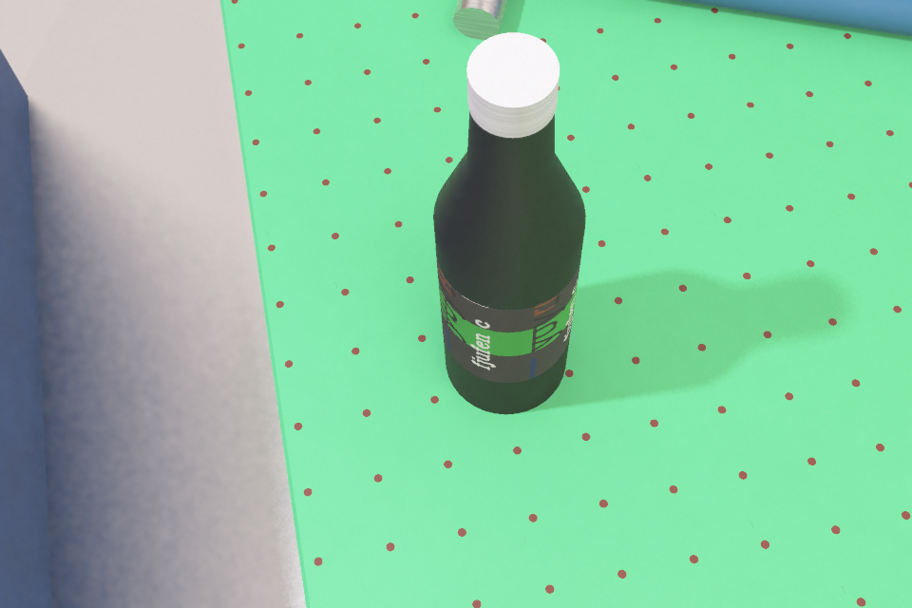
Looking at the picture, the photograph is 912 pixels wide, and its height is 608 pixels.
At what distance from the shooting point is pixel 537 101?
1.248 ft

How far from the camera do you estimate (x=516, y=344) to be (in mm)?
507

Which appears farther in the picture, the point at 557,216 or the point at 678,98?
the point at 678,98

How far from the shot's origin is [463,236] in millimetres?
449

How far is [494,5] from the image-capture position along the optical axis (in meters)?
0.663

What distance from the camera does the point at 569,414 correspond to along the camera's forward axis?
0.579m

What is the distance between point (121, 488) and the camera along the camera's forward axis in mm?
1219

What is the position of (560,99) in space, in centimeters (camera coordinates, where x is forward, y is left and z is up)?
(66.2, -5.8, 11.3)

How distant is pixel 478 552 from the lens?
0.550 meters

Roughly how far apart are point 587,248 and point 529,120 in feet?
0.782

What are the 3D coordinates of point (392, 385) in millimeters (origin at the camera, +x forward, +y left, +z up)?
(588, 31, -40)

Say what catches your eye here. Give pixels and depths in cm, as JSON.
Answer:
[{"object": "bottle", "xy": [508, 234], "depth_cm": 43.9}]

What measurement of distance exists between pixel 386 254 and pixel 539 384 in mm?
118

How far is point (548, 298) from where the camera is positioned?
477 millimetres

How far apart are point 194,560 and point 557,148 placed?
2.324 ft

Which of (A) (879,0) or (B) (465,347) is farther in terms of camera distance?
(A) (879,0)

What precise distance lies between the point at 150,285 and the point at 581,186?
798mm

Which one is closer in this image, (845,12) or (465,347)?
(465,347)
